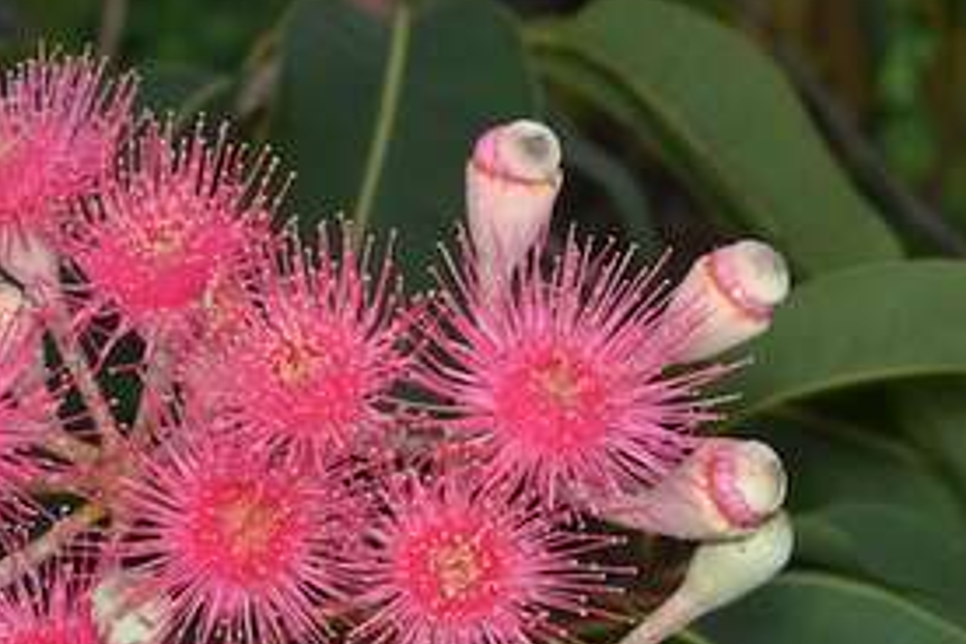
i need the depth for the spot at (740, 152)
(Unit: centimeters) Around 65.9 centimetres.
i need the depth for the flower cluster at (183, 460)
(Unit: centimeters) Around 51.3 centimetres.
i need the depth for the flower bud at (708, 495)
(Unit: centimeters) Around 50.8 centimetres.
i need the depth for the spot at (306, 190)
(Unit: centimeters) Around 62.1 centimetres.
i need the depth for the spot at (29, 131)
(Unit: centimeters) Around 54.9 centimetres.
i need the depth for the spot at (509, 327)
(Unit: centimeters) Around 52.1 centimetres.
